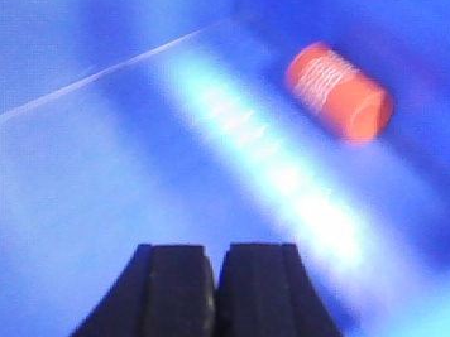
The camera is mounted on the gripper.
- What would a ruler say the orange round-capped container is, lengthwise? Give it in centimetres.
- My estimate is 8.7 cm.
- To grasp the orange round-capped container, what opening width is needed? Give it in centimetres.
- I'd say 4.7 cm.
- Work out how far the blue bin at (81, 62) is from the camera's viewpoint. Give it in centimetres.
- The camera is 53.0 cm from the blue bin at (81, 62).
